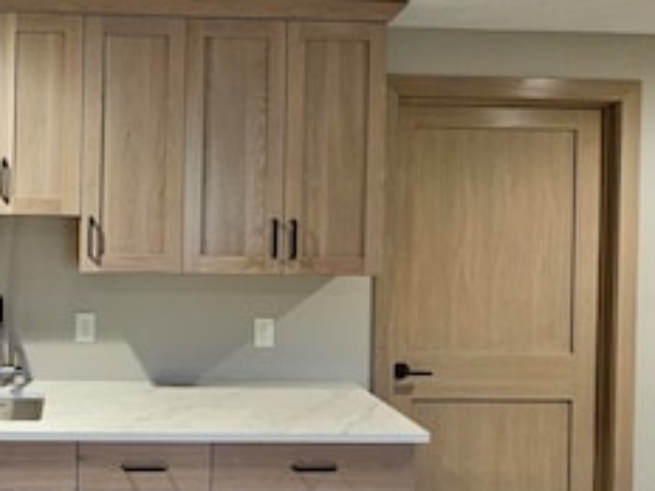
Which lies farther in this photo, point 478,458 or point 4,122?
point 478,458

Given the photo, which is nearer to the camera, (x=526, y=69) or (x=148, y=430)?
(x=148, y=430)

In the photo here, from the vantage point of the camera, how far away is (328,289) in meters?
3.20

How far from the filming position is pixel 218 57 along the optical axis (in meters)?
2.65

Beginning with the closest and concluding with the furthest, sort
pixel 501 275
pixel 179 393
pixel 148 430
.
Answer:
pixel 148 430, pixel 179 393, pixel 501 275

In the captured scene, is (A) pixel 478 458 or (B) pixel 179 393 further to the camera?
(A) pixel 478 458

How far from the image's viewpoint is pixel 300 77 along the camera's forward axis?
8.99ft

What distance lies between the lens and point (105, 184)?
2.58 meters

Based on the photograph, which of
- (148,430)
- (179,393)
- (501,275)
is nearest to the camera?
(148,430)

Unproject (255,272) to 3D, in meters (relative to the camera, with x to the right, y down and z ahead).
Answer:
(-0.25, 0.09, 2.76)

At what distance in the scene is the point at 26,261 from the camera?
2.84m

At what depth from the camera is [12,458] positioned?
2.28 m

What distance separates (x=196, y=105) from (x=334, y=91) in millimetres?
465

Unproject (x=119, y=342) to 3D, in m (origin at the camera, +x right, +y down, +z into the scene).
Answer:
(-0.77, 0.37, 2.97)

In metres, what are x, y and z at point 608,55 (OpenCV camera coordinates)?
(1.00, -0.72, 3.41)

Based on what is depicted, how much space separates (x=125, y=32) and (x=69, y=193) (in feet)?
1.83

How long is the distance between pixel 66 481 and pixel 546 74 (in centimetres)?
228

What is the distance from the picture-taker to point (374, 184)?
2821 mm

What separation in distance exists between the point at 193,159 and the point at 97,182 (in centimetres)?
33

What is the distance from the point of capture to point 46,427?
2308 mm

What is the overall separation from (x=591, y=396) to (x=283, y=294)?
128 centimetres

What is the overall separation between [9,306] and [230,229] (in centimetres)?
89

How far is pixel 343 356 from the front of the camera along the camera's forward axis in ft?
10.6
